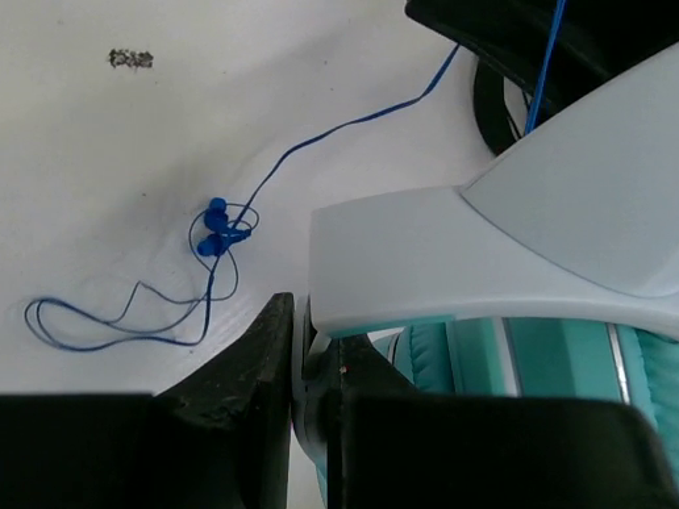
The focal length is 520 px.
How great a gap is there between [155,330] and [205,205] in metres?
0.090

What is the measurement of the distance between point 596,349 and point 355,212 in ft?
0.179

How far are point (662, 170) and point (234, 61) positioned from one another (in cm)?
34.0

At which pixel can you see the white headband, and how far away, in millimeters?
[507, 251], 93 millimeters

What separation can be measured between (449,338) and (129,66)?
11.40 inches

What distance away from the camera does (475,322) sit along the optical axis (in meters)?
0.116

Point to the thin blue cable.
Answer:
[308,142]

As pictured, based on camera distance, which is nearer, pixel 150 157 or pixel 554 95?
pixel 554 95

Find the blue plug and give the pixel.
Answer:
(220,228)

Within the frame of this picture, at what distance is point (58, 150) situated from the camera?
0.963 ft

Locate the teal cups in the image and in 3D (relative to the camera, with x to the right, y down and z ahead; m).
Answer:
(599, 383), at (0.051, 0.025, 0.101)

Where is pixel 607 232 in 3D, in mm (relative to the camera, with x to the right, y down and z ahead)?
(47, -4, 90)

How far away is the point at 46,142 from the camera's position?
289 millimetres

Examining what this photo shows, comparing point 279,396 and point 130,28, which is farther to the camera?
point 130,28

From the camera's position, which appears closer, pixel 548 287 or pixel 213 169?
pixel 548 287

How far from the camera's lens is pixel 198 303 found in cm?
35.1

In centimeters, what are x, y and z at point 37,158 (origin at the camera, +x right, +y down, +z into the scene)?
(-16.9, -5.4, 28.6)

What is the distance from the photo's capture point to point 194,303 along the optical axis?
0.349m

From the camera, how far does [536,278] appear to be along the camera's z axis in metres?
0.091

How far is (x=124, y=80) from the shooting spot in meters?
0.319

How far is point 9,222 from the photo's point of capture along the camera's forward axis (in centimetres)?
27.6
